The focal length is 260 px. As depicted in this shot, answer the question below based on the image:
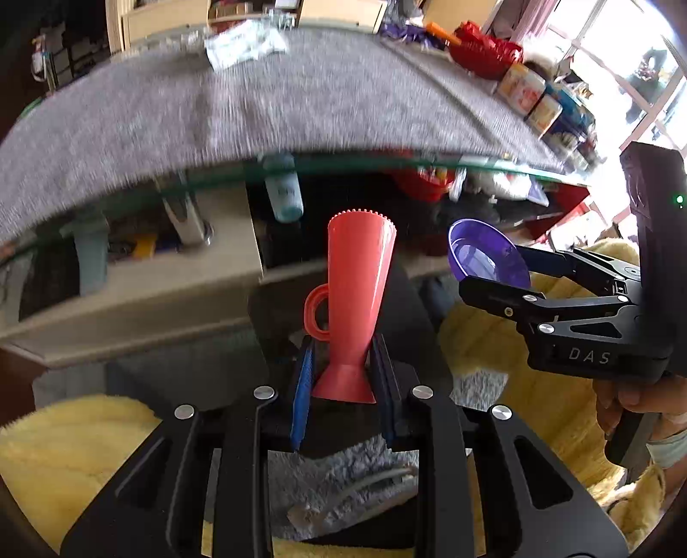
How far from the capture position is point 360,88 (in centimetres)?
22.3

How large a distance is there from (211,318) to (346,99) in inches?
14.02

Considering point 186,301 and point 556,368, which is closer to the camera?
point 556,368

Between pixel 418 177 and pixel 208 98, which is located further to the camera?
pixel 418 177

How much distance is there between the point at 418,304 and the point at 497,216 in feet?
1.073

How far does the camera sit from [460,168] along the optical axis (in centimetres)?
21.6

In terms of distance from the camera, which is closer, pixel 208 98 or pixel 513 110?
pixel 208 98

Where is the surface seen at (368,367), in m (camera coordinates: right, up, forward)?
(0.011, -0.041, 0.115)

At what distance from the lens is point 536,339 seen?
0.084 metres

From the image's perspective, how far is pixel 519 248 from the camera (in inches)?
6.99

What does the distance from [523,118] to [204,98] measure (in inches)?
22.85

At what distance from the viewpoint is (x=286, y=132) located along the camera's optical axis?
0.162 metres

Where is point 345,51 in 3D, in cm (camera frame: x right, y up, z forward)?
(0.2, 33.7, 29.0)

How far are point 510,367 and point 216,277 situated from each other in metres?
0.376

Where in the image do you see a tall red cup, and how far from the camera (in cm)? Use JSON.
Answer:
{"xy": [356, 292], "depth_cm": 11.6}

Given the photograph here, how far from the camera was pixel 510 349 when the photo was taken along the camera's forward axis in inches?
11.24

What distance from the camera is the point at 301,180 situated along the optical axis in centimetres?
37.2

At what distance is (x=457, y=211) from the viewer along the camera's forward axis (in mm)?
437

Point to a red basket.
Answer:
[485, 56]
